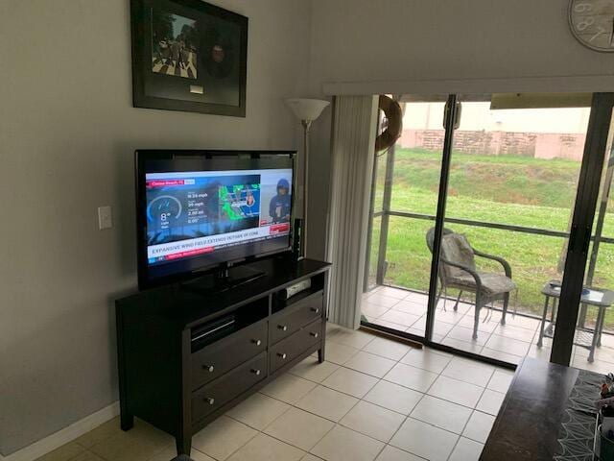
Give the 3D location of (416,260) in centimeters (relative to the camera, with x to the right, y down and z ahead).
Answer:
(87, 24, 360)

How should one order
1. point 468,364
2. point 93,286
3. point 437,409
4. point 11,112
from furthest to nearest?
1. point 468,364
2. point 437,409
3. point 93,286
4. point 11,112

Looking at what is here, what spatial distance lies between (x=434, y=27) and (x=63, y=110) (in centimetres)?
231

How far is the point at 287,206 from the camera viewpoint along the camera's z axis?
2.95 metres

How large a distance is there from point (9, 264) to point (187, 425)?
41.4 inches

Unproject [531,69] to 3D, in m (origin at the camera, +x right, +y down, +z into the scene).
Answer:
(1.36, -0.97, 2.74)

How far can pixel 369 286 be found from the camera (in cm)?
389

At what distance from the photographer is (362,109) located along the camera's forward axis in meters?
3.33

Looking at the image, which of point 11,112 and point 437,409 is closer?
point 11,112

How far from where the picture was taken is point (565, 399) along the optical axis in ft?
6.22

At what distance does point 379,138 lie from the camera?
3512 millimetres

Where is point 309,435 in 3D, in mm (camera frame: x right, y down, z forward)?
(13, 1071, 2363)

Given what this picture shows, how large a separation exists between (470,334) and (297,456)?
185 centimetres

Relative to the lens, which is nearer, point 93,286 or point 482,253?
point 93,286

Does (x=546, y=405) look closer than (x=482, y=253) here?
Yes

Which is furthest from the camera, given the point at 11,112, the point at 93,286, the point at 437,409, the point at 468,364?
the point at 468,364

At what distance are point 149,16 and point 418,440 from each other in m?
2.57

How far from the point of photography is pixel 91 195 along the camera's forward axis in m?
2.16

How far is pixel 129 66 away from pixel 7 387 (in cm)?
156

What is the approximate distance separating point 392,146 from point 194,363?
225 centimetres

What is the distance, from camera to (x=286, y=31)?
3299mm

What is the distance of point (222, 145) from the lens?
9.43ft

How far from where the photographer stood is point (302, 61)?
3521mm
